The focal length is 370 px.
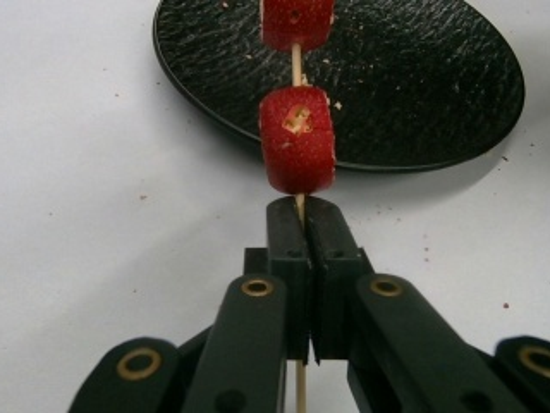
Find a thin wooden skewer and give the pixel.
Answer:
(296, 66)

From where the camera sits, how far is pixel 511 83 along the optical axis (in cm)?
20.8

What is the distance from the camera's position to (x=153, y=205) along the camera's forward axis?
0.16 m

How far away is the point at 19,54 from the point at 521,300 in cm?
27.9

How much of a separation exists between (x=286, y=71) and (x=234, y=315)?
172 mm

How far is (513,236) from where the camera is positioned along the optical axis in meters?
0.17

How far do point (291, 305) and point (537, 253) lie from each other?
0.15 metres

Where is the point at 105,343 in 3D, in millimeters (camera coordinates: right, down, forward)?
(-58, 47, 126)

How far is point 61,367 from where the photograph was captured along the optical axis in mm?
120

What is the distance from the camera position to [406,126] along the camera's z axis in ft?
0.62

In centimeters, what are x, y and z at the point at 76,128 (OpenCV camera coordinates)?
(-9.7, -3.8, 17.8)

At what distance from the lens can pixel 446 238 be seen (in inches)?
6.64

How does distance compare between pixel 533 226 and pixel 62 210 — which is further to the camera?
pixel 533 226

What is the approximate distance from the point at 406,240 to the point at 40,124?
0.18 m

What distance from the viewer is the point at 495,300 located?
154 millimetres

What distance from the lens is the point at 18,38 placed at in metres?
0.21

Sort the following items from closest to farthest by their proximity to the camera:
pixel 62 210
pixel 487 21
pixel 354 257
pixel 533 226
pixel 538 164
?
pixel 354 257
pixel 62 210
pixel 533 226
pixel 538 164
pixel 487 21

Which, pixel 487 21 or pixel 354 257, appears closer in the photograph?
pixel 354 257
